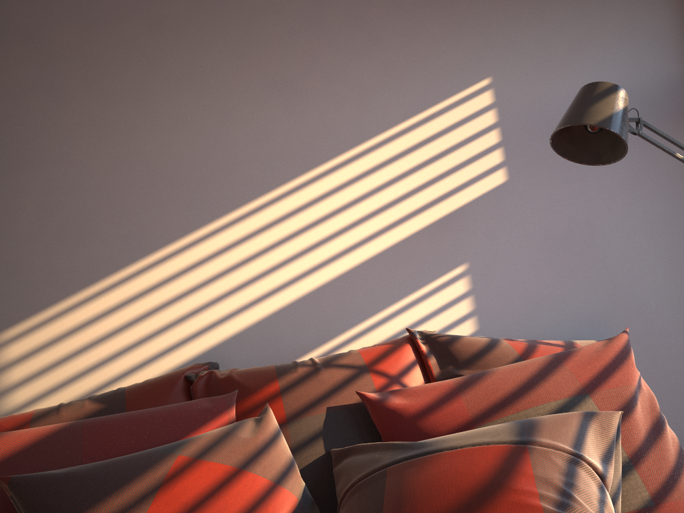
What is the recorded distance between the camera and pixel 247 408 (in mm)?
1557

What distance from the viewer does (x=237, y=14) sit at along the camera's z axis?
2.05 meters

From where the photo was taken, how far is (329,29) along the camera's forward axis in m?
2.09

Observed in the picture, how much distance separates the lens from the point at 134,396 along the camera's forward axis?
1.61 meters

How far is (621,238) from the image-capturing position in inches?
83.6

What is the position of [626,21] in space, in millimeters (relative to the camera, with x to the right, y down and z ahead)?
(1048, -866, 2236)

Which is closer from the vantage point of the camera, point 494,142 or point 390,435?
point 390,435

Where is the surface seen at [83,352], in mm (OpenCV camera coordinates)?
(-809, 302, 1842)

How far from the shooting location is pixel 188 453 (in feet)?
4.10

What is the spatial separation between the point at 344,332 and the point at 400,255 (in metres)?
0.32

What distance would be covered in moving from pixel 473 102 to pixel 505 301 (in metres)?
0.71

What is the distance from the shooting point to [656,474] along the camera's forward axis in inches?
48.1

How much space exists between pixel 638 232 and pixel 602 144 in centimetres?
64

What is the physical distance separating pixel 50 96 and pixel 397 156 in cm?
115

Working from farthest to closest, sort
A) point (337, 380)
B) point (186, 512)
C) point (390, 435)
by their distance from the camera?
point (337, 380)
point (390, 435)
point (186, 512)

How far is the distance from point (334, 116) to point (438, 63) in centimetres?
42

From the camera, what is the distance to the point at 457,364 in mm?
1689

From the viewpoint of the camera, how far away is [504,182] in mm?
2096

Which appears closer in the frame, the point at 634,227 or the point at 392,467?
the point at 392,467

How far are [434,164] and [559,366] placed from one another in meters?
0.88

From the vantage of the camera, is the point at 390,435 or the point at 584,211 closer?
the point at 390,435

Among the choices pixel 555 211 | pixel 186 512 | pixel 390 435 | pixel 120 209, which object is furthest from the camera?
pixel 555 211

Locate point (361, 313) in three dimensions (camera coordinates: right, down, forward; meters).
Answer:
(0.06, 0.19, 1.97)
